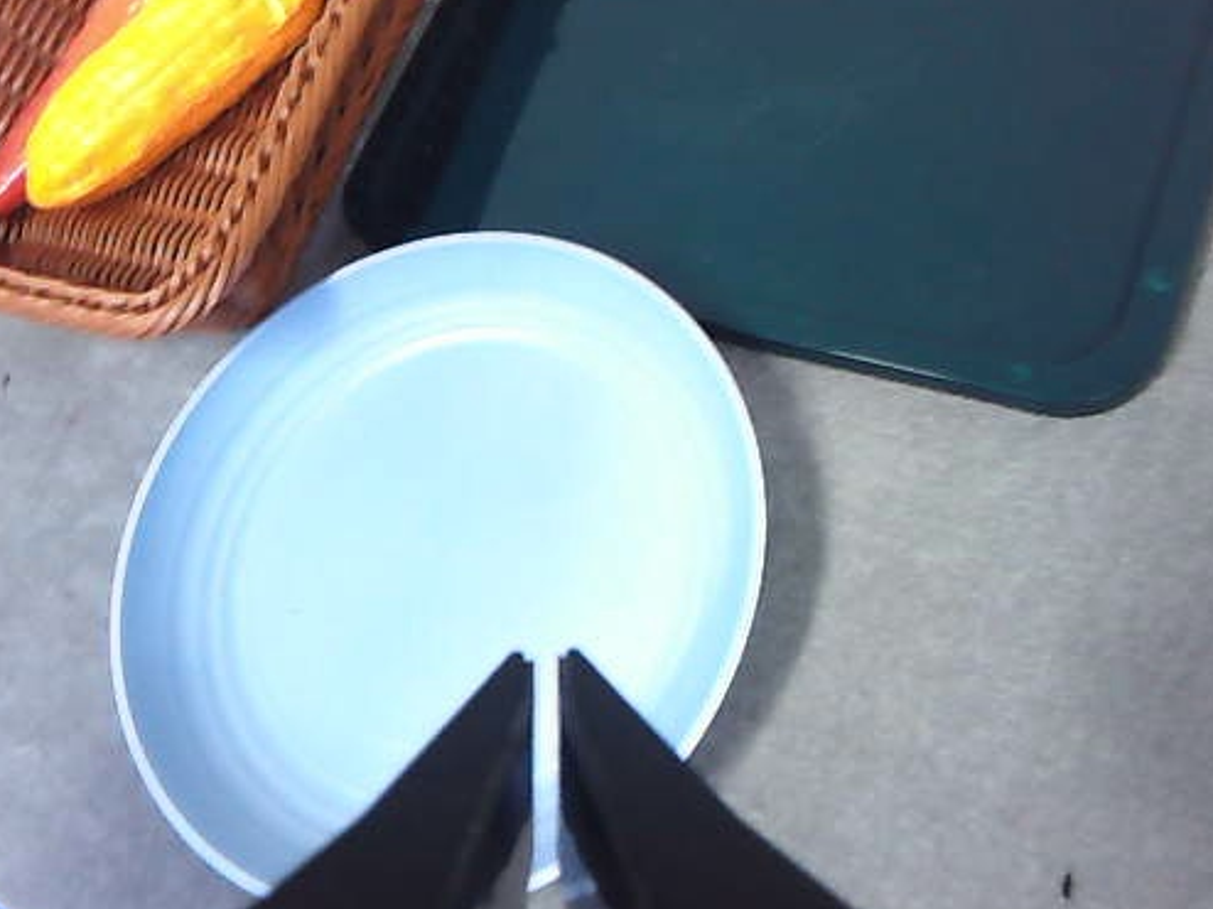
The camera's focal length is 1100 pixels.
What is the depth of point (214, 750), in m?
0.317
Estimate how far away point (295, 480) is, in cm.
36.3
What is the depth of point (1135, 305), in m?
0.285
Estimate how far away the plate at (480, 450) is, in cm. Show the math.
True span ≈ 19.3 cm
Opposite edges: (111, 642), (752, 431)
Span in the image = √((752 − 111)² + (642 − 431)²) = 675 px
Depth = focal length × true span ÷ span in the image = 1100 × 19.3 ÷ 675 = 31.5 cm
